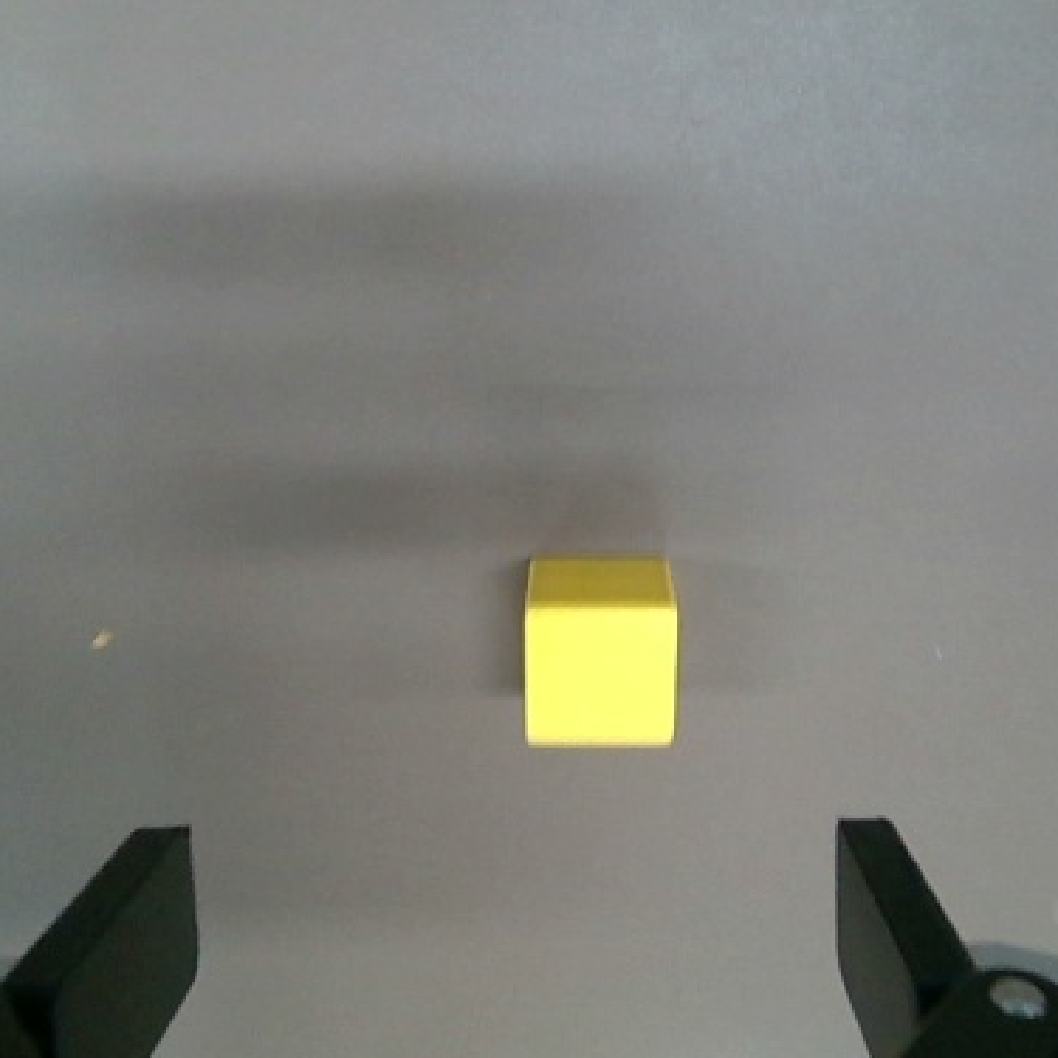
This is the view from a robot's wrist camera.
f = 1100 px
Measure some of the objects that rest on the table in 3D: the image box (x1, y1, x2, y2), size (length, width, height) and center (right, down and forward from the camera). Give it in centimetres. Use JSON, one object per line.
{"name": "yellow cube", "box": [525, 559, 680, 748], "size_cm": [5.3, 4.9, 4.5], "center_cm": [2.5, 3.9, 37.8]}

